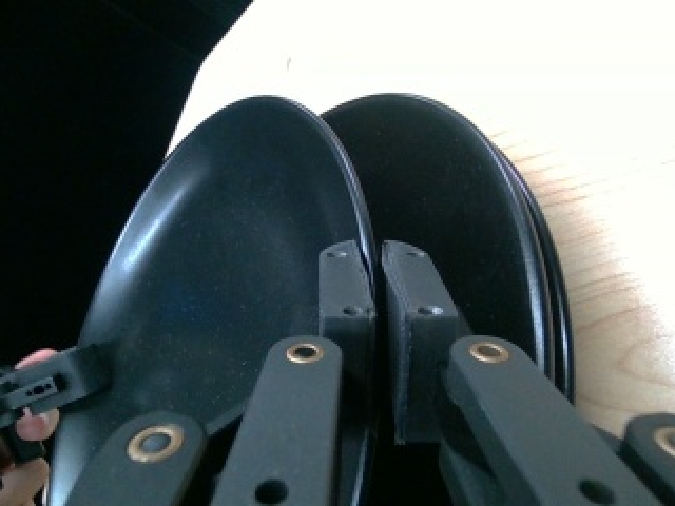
Between the top plate @ x=224, y=285 and the point at x=22, y=351, the lens is nearest to the top plate @ x=224, y=285.
Between the point at x=498, y=258 and the point at x=576, y=22, the lens is nearest to the point at x=498, y=258.
Between the point at x=298, y=114 and the point at x=448, y=418, the lens is nearest to the point at x=448, y=418.
Between the point at x=165, y=300 and the point at x=64, y=302, the lens is nearest to the point at x=165, y=300.
The real-world distance between the top plate @ x=224, y=285 and the point at x=64, y=302 is approximately 1.09 m.
